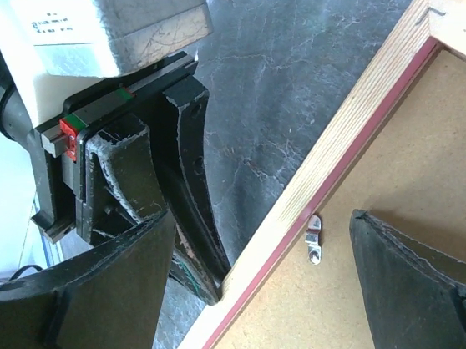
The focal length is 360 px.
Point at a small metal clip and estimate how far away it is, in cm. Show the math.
Position in the image: (315, 221)
Edges: (313, 214), (313, 264)
Apparent size = 264 - 214 = 50 px
Actual size ≈ 2.4 cm
Distance = focal length · actual size / apparent size = 360 · 2.4 / 50 = 17.3 cm
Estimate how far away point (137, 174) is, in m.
0.15
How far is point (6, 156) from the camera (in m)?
0.58
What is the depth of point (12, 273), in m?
0.75
